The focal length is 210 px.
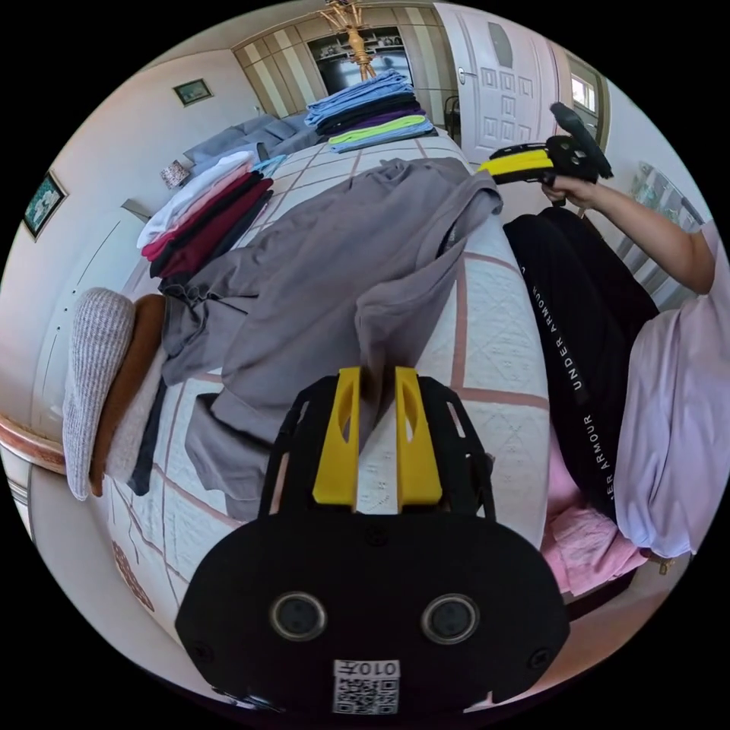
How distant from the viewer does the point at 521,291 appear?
0.765 feet

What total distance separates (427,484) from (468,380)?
16.3cm

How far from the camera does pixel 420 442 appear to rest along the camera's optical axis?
3.09 inches

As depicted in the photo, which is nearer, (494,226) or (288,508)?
(288,508)

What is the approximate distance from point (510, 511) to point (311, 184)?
0.791 m

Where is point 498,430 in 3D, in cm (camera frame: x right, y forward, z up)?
(12.8, 18.1, -5.6)

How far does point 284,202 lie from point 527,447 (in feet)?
2.341

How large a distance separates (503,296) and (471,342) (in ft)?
0.291

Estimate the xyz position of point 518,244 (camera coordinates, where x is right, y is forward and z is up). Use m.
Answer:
(0.308, 0.323, 0.260)

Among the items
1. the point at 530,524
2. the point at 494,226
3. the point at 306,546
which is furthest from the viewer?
the point at 494,226

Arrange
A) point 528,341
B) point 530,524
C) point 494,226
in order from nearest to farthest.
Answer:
point 530,524
point 528,341
point 494,226

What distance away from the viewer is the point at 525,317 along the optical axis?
220 millimetres

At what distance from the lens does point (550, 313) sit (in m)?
0.274

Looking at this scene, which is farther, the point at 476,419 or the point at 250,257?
the point at 250,257

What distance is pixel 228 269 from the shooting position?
13.28 inches

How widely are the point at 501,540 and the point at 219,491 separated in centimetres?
31.7

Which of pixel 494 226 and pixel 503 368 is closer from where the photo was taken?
pixel 503 368

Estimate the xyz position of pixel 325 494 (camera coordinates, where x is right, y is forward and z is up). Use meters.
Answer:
(-0.014, 0.062, -0.040)

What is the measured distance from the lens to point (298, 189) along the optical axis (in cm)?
45.9

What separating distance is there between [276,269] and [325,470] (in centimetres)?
35.2

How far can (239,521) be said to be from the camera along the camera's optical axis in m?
0.200

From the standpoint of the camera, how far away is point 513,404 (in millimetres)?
187

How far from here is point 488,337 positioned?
0.213 m
